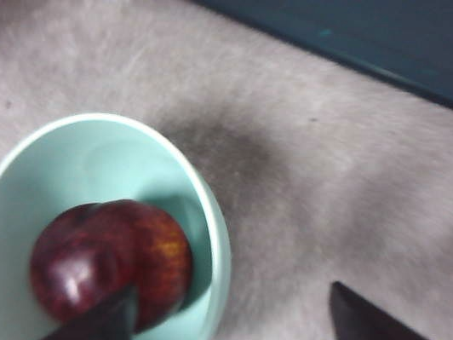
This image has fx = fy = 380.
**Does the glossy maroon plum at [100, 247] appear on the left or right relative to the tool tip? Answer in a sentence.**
The side of the gripper that the glossy maroon plum at [100, 247] is on is the left.

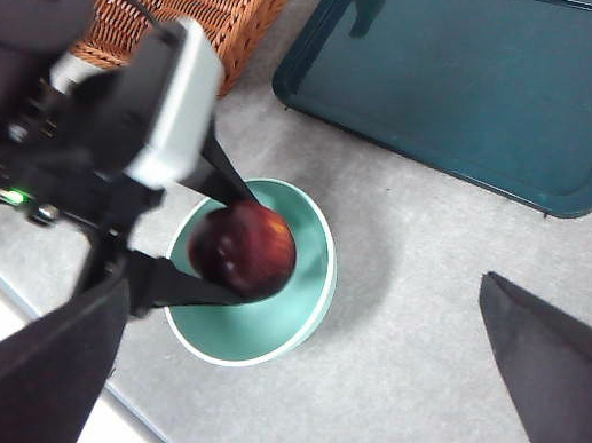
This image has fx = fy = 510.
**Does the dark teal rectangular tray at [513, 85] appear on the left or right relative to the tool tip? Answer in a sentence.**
The side of the gripper that the dark teal rectangular tray at [513, 85] is on is the right.

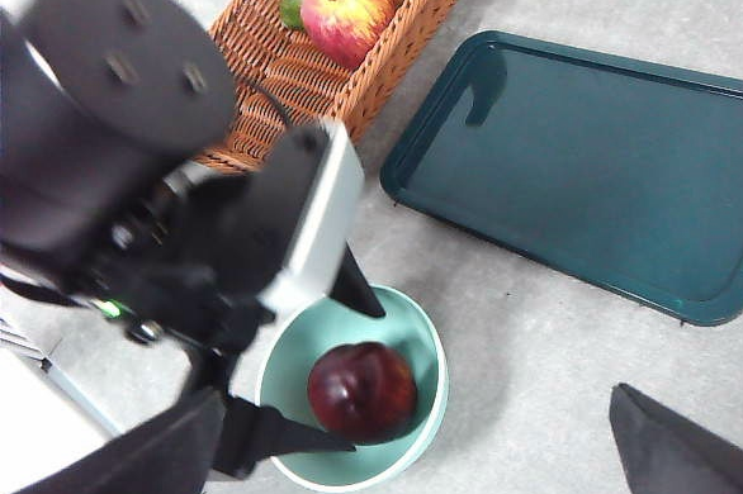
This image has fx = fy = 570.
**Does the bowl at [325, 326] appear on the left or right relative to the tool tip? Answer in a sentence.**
The side of the gripper that the bowl at [325, 326] is on is the left.

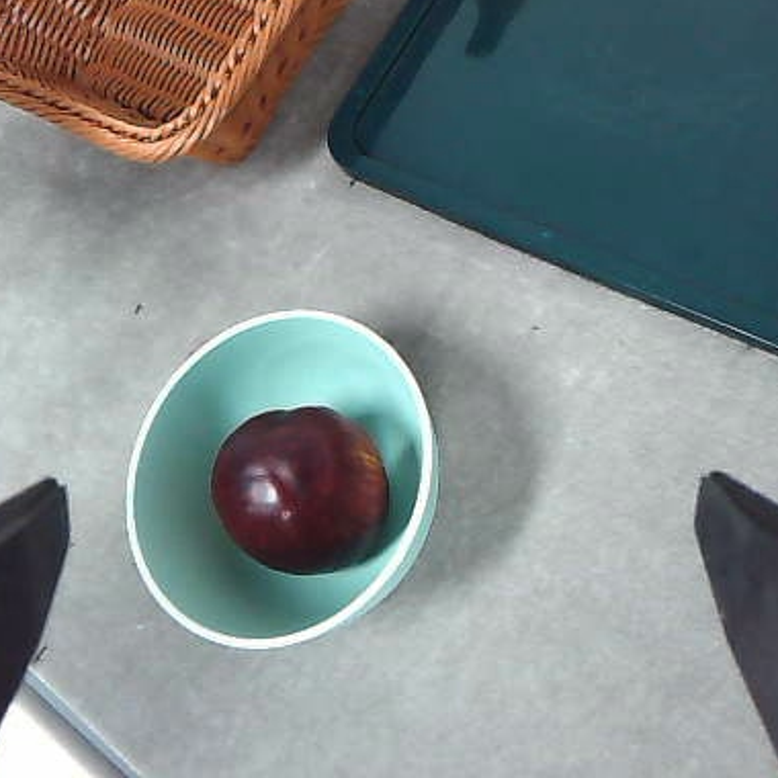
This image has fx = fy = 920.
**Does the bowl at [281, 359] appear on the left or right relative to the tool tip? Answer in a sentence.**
The side of the gripper that the bowl at [281, 359] is on is the left.

